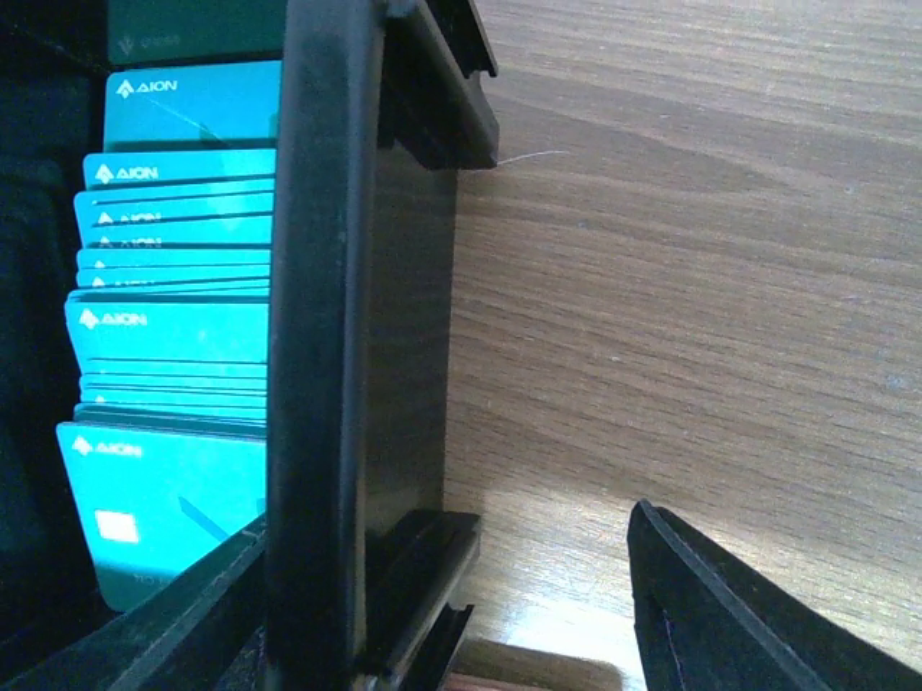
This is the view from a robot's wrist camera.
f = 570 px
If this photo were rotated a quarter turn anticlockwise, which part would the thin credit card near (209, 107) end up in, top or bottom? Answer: bottom
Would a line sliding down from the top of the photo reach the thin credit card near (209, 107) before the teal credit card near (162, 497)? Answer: yes
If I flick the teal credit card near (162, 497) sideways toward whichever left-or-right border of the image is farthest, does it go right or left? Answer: right
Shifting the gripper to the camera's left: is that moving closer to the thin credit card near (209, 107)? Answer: yes
